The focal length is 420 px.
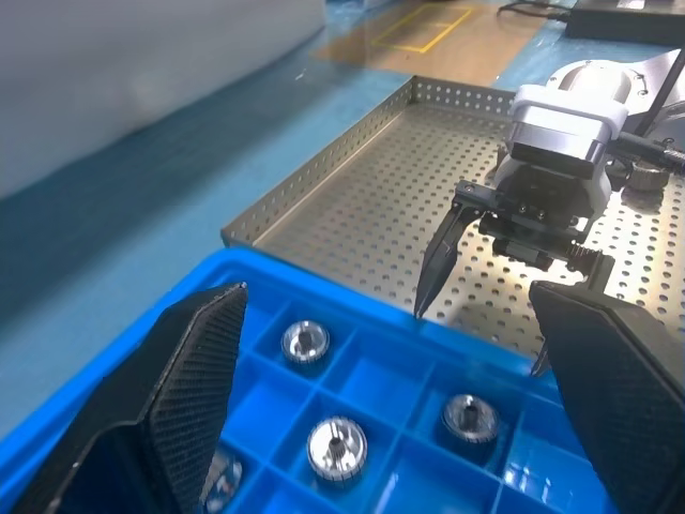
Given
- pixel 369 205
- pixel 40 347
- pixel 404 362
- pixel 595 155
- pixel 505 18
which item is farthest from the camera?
pixel 505 18

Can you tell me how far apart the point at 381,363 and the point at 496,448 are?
86 mm

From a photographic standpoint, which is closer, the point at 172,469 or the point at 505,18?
the point at 172,469

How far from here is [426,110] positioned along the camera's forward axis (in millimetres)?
587

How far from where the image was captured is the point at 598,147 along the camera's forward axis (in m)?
0.194

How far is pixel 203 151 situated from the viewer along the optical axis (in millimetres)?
562

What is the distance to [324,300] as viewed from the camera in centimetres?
29.1

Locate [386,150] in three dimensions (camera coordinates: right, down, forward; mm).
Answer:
(54, -140, 521)

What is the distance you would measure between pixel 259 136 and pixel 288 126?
44 mm

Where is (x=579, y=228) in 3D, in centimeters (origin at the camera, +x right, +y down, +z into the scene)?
(14.2, -2.1, 25.0)

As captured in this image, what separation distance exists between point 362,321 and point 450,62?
0.594 metres

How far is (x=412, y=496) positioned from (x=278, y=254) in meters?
0.245

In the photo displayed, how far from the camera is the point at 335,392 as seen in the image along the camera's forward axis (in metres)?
0.269

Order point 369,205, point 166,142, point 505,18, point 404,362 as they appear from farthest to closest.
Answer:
1. point 505,18
2. point 166,142
3. point 369,205
4. point 404,362

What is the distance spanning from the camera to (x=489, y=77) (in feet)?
2.116

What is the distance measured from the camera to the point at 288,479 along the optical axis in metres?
0.222

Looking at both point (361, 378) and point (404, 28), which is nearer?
point (361, 378)

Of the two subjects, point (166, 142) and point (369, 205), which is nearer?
point (369, 205)

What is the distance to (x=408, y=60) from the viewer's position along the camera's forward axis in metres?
0.726

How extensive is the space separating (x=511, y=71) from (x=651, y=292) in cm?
46.6

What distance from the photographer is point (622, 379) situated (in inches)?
2.70

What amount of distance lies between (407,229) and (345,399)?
8.27 inches

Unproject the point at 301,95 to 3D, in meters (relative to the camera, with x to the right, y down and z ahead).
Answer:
(-0.067, -0.267, 0.665)
